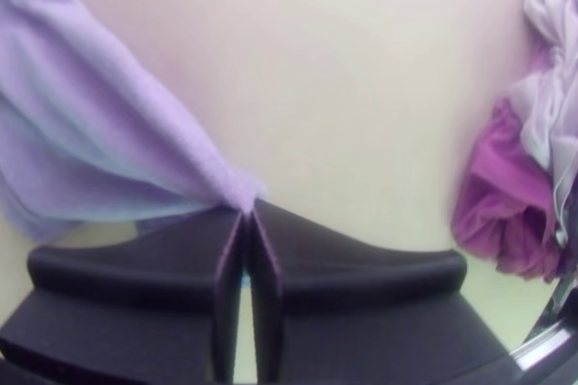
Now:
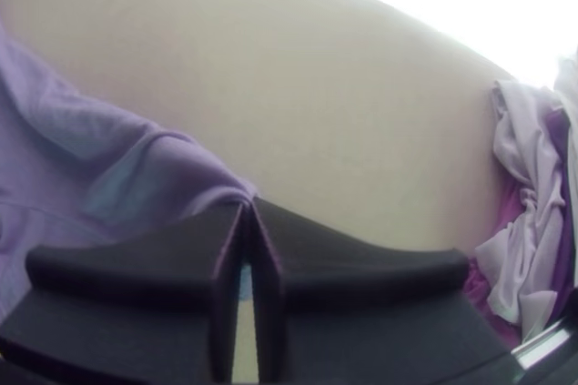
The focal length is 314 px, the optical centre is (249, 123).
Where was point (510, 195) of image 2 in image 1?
[539, 52]
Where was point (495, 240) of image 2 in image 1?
[526, 84]
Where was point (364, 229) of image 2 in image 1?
[403, 44]
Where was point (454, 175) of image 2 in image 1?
[486, 18]
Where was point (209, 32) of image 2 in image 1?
out of view
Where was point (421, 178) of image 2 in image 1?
[456, 12]
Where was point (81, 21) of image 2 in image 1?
out of view
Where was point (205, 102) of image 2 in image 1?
out of view
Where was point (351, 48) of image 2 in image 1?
out of view
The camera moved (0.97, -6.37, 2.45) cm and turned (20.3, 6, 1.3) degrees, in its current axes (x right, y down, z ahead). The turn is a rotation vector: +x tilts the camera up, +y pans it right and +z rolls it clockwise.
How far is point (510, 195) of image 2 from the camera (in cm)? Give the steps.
Same point in image 1: (539, 52)
Lens distortion: too large to triangulate
Depth by eye ≈ 21.1 cm
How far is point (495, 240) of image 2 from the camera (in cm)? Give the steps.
Same point in image 1: (526, 84)
Lens distortion: too large to triangulate
Depth by eye ≈ 17.7 cm
